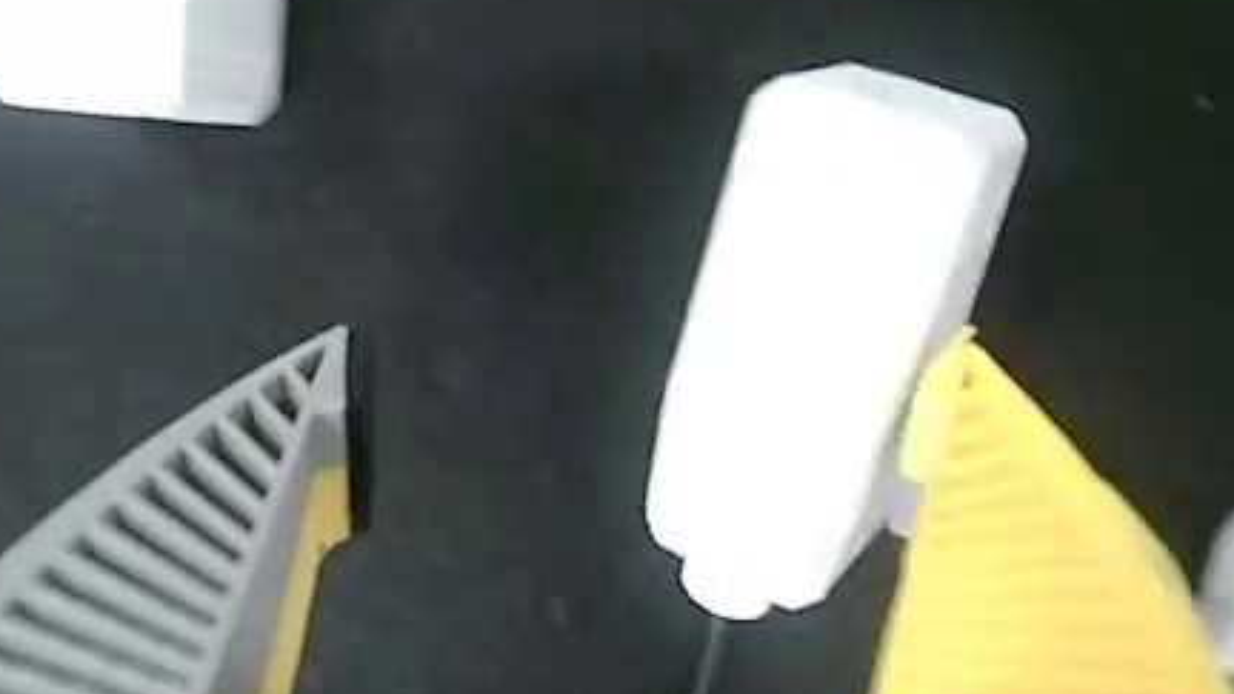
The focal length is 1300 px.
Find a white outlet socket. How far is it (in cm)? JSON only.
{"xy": [818, 329], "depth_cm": 12.8}
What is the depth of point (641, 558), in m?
0.151
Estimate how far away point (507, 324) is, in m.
0.151
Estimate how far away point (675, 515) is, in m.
0.138
